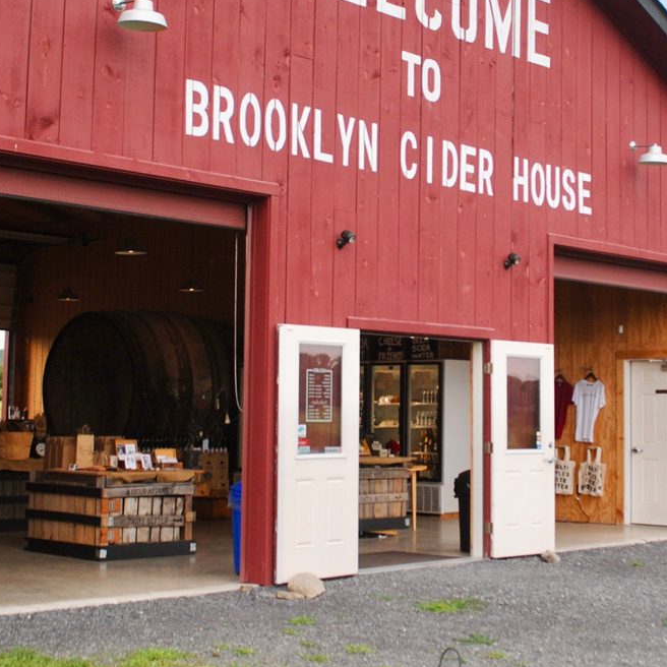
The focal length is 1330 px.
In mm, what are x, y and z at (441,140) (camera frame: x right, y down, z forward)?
(973, -1729, 11899)

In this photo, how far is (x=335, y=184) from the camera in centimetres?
1091

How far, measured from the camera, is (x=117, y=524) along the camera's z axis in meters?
11.9

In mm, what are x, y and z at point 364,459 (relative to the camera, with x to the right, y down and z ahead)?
(333, 1340, 14394)

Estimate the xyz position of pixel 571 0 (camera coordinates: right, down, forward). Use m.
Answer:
(2.47, -3.44, 13.61)

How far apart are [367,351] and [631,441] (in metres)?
3.76

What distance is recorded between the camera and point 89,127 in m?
9.16

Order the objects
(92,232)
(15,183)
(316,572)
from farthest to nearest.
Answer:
(92,232) > (316,572) > (15,183)

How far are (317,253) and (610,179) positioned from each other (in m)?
4.51

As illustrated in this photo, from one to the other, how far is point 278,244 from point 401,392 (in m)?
7.43

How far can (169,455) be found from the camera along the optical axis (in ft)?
41.0

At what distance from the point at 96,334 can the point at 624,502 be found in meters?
6.65

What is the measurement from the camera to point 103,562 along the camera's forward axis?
1164 centimetres

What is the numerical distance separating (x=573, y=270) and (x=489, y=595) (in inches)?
176

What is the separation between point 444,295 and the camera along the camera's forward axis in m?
11.8

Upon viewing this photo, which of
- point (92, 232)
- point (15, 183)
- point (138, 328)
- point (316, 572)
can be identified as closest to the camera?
point (15, 183)

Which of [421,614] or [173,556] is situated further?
[173,556]

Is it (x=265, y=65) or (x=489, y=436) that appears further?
(x=489, y=436)

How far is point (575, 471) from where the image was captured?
54.9 feet

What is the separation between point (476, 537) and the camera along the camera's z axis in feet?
40.3

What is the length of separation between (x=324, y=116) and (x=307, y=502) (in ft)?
10.2

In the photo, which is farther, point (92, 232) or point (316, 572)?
point (92, 232)

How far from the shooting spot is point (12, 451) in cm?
1458
